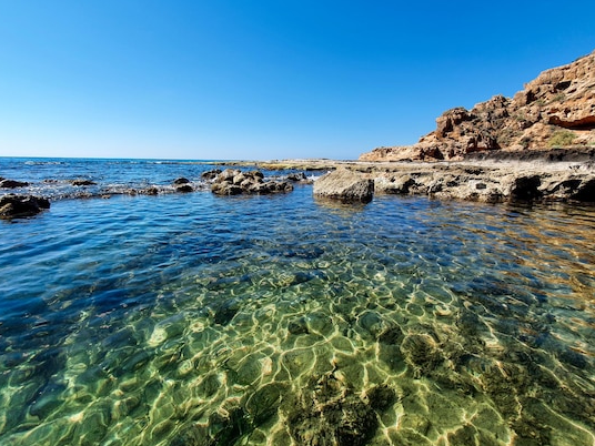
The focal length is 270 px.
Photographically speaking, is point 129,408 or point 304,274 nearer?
point 129,408

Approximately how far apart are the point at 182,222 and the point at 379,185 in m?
16.5

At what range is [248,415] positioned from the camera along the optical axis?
3.36 metres

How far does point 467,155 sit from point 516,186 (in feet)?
91.9

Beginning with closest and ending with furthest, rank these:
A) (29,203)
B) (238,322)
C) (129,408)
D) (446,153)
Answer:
(129,408)
(238,322)
(29,203)
(446,153)

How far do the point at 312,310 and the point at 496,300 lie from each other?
12.8 ft

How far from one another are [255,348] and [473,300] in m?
4.61

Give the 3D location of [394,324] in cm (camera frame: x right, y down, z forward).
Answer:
(182, 191, 502)

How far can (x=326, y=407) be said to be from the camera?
11.2 feet

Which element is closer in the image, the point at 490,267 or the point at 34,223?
the point at 490,267

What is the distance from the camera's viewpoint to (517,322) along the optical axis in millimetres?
4947

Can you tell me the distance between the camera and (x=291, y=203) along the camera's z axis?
1828 centimetres

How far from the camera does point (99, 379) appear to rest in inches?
152

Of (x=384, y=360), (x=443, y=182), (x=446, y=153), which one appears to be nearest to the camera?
(x=384, y=360)

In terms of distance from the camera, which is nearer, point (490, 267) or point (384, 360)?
point (384, 360)

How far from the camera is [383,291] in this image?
6.22m

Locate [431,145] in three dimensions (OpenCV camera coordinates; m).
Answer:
(29.33, -16.85, 58.74)

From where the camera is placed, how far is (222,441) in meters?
3.07

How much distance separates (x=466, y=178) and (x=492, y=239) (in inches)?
527

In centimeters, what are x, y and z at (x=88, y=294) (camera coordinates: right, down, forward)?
(-470, 162, 601)

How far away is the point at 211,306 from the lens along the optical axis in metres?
5.67

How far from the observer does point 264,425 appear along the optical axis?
3.24m

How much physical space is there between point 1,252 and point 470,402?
41.5 feet
